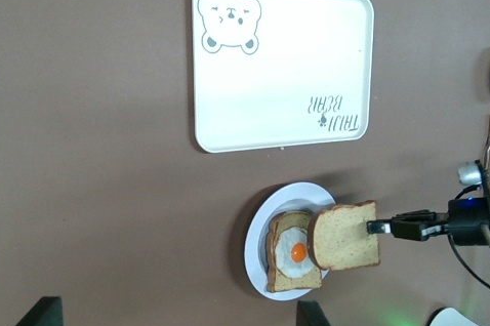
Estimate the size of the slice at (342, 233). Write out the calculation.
Real size ≈ 11.4 cm
Edge pixels: (340, 204), (345, 268)
Size in pixels = √((345 − 340)² + (268 − 204)²) = 64 px
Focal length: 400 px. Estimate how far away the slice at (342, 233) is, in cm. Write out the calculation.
Distance from the camera = focal length × real size ÷ size in pixels = 400 × 11.4 ÷ 64 = 71.2 cm
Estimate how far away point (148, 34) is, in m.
0.570
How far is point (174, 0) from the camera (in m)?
0.580
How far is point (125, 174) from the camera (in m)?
0.587
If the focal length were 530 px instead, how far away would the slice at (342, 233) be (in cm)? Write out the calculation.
Distance from the camera = focal length × real size ÷ size in pixels = 530 × 11.4 ÷ 64 = 94.4 cm
